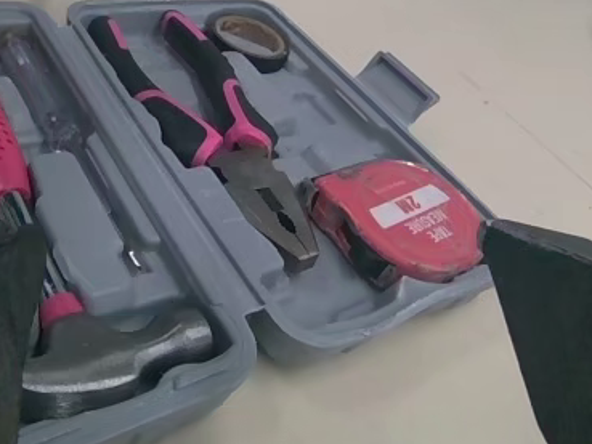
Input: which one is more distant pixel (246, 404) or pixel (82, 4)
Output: It would be pixel (82, 4).
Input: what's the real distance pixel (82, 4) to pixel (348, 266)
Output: Just about 6.8 inches.
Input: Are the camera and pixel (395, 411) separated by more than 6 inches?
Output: yep
